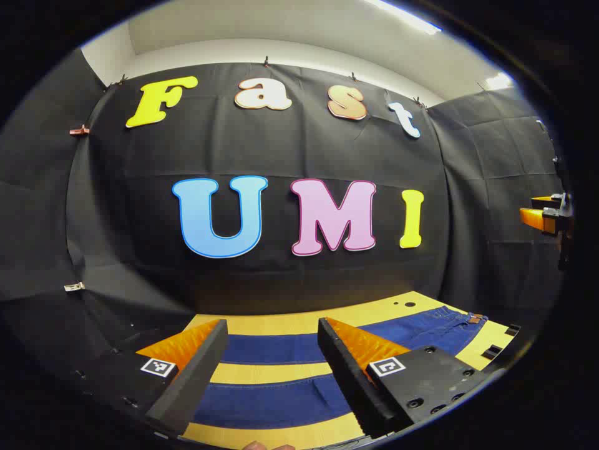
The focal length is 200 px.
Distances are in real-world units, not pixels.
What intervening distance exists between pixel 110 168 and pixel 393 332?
128.0 centimetres

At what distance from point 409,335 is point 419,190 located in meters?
0.708

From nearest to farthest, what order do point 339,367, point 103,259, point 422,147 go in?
1. point 339,367
2. point 103,259
3. point 422,147

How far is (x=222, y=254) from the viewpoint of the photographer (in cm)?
62.6

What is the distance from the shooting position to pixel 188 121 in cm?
55.3

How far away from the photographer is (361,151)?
28.91 inches

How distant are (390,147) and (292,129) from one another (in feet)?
1.467

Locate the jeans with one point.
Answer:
[275, 400]

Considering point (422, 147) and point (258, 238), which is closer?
point (258, 238)

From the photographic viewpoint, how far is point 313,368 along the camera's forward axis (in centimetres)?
43.1

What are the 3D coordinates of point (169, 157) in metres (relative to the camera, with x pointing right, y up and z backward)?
(-0.437, 0.268, -0.543)

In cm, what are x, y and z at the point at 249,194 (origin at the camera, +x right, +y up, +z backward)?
(-16.0, 11.3, -62.9)

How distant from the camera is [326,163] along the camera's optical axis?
2.291 ft

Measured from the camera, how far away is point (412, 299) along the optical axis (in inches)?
33.26

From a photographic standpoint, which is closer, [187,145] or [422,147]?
[187,145]

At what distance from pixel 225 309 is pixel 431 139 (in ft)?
4.592

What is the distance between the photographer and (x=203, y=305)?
68.4cm

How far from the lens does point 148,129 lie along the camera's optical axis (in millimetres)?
506
